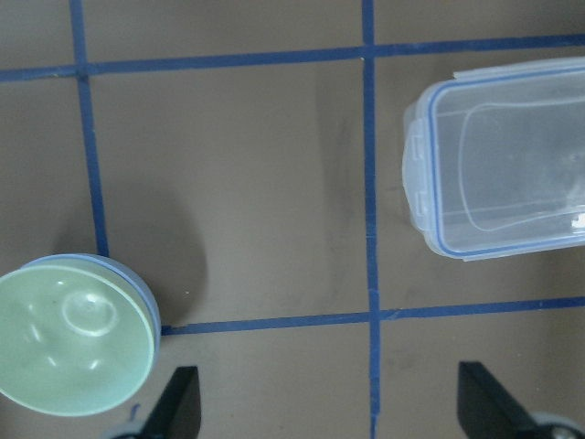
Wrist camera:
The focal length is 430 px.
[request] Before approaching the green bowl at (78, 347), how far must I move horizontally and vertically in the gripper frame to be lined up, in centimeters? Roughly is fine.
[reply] Left 22 centimeters and down 9 centimeters
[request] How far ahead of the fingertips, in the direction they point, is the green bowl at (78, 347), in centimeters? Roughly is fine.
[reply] Roughly 23 centimeters
